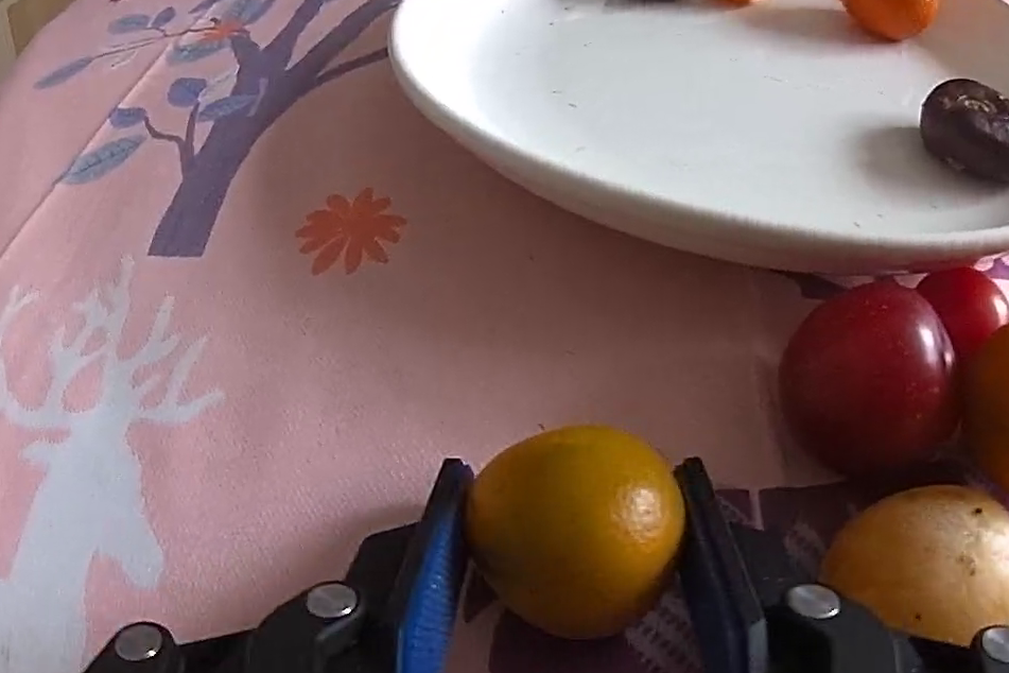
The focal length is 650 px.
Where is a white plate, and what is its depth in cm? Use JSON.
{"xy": [752, 134], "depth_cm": 19.4}
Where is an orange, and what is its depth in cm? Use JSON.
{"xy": [576, 517], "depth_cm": 9.6}
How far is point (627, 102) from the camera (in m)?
0.204
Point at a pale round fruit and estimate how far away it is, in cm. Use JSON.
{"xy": [936, 559], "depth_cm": 8.8}
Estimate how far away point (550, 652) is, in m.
0.111
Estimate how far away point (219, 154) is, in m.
0.210
